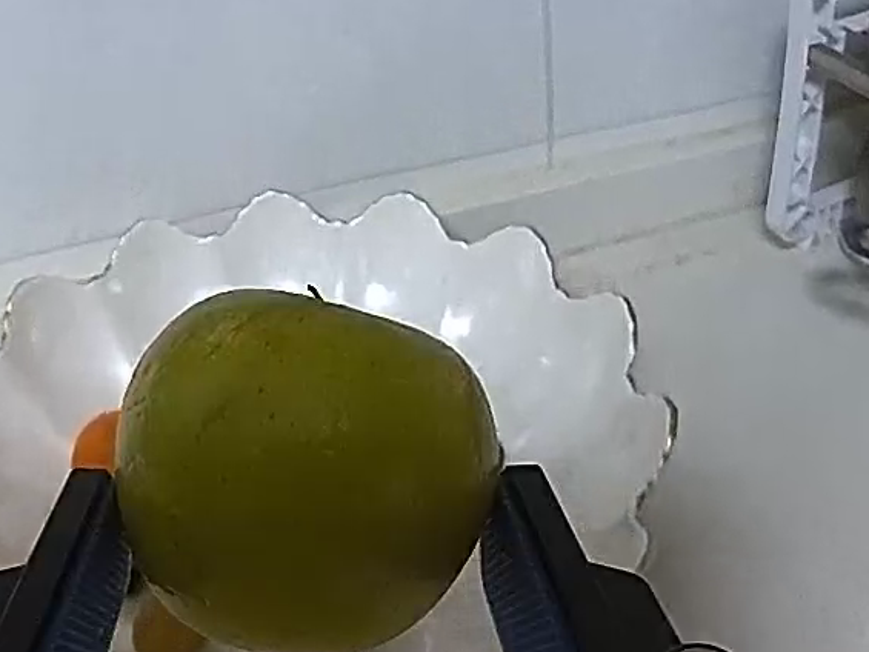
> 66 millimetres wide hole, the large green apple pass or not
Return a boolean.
true
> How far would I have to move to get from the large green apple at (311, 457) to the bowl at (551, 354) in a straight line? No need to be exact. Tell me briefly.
Estimated: 292 millimetres.
